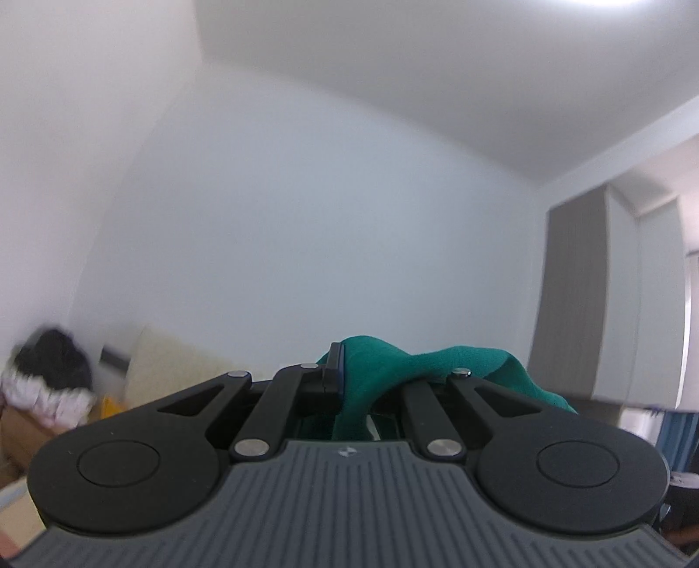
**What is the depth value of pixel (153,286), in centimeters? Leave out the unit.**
129.7

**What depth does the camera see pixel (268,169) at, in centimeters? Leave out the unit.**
147.1

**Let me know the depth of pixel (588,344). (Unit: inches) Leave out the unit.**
47.0

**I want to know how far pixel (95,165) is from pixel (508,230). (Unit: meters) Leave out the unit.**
2.089

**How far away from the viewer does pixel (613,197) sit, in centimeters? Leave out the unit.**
127.0

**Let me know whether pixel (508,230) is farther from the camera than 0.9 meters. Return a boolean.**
True

